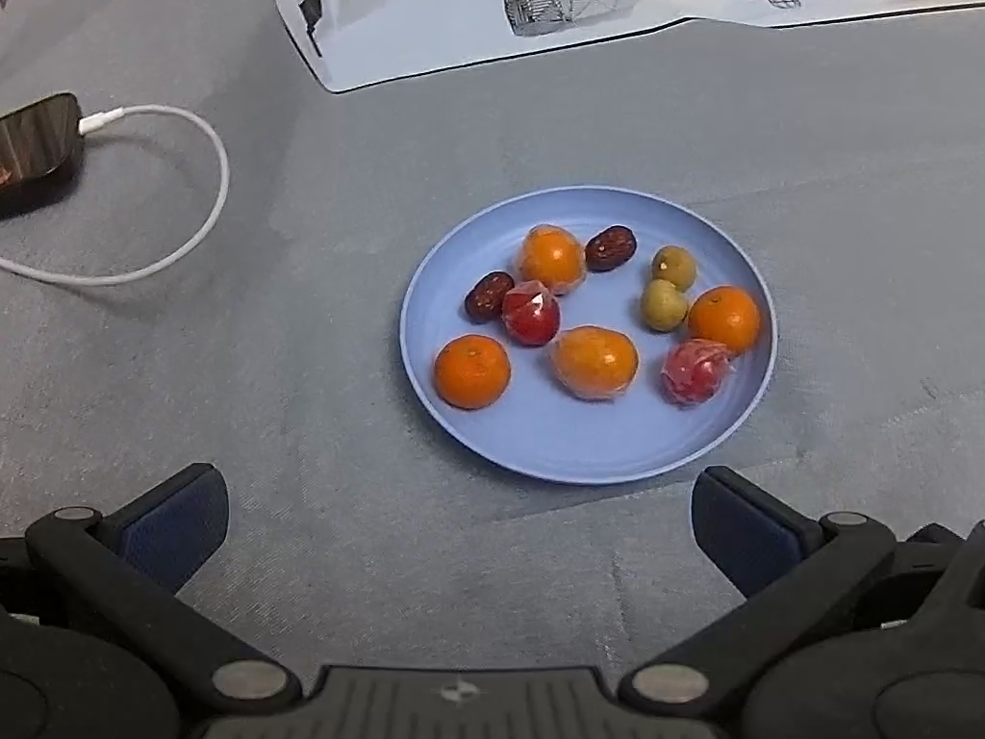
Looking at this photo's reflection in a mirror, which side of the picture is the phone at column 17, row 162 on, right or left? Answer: right
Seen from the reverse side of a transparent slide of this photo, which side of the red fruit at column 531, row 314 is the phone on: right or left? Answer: right
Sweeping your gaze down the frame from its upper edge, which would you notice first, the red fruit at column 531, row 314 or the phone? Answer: the phone
